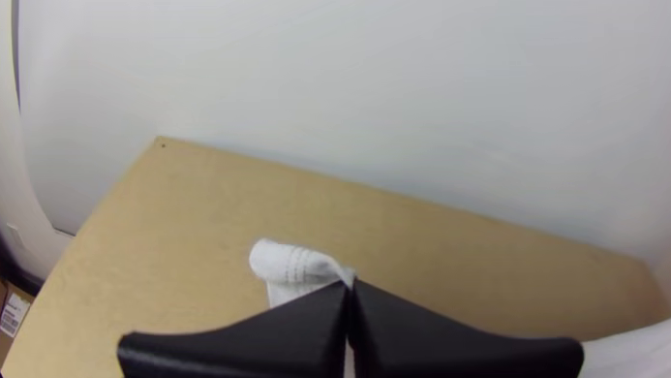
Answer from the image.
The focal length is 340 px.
Prompt: Based on this photo, what's the distance between the t-shirt at (293, 264) and the point at (379, 185) (metres)?
Response: 0.451

Prompt: Of the t-shirt at (293, 264) and the point at (615, 73), is the latter farther from the camera?
Response: yes

Prompt: Estimate the camera's range to the point at (554, 169). Measure in metres.
Response: 0.523

Prompt: The point at (167, 330) vs the point at (585, 240): is the first one farther from the camera?
Response: no

Prompt: For my depth test, please say which of the point at (104, 365) and the point at (379, 185) is the farther object.
Response: point at (379, 185)

Prompt: Estimate the true distance between the point at (615, 73) and the point at (104, 365). Measure in metres.
Response: 0.792

Prompt: The point at (216, 299) — depth (metres)?
Response: 0.313

Prompt: Using depth, how far is the point at (585, 240) from the point at (554, 169) (metres)?
Response: 0.275

